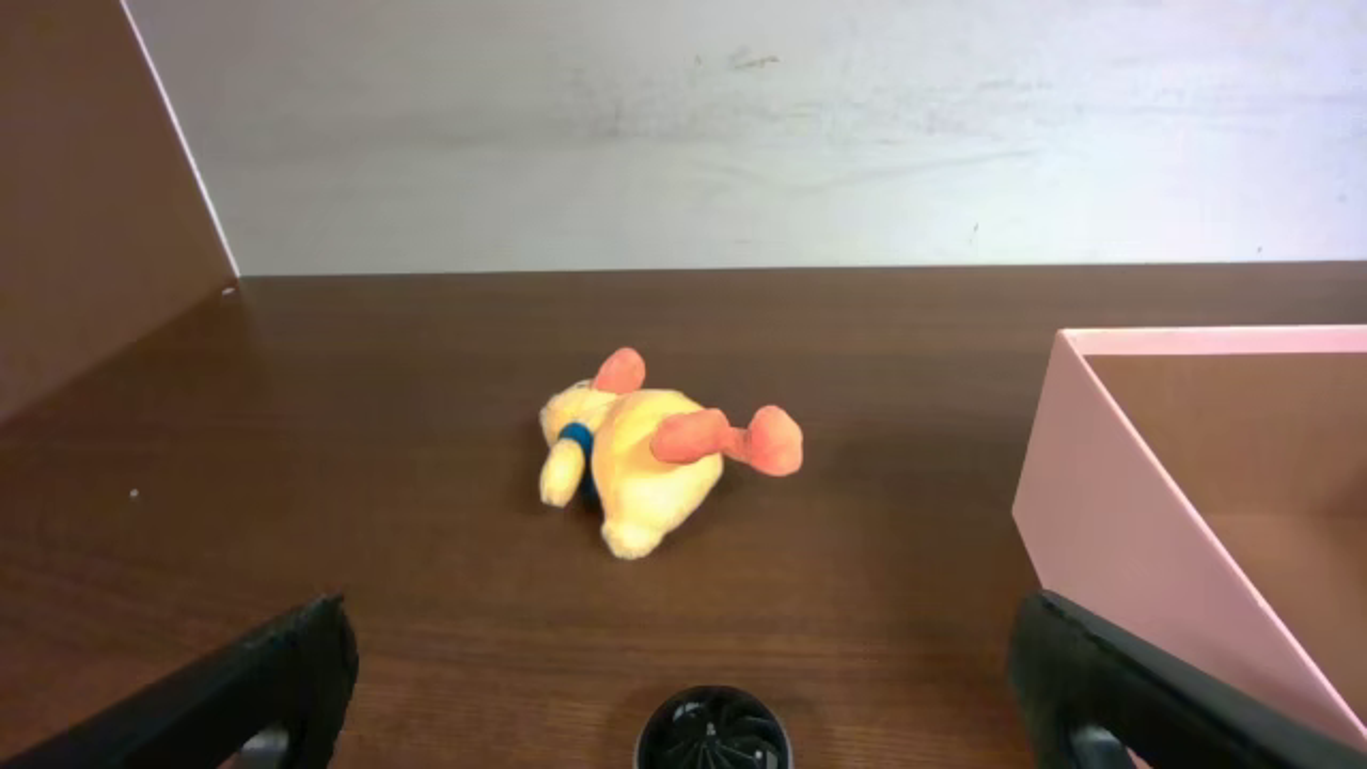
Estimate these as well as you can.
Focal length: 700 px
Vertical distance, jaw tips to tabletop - 16.6 centimeters
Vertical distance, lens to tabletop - 24.6 centimeters
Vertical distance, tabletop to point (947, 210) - 4.9 centimeters
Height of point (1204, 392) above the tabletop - 7.2 centimeters
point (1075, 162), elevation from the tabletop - 8.5 centimeters
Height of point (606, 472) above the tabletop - 4.0 centimeters
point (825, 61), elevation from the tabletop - 16.7 centimeters
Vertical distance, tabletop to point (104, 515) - 0.0 centimeters
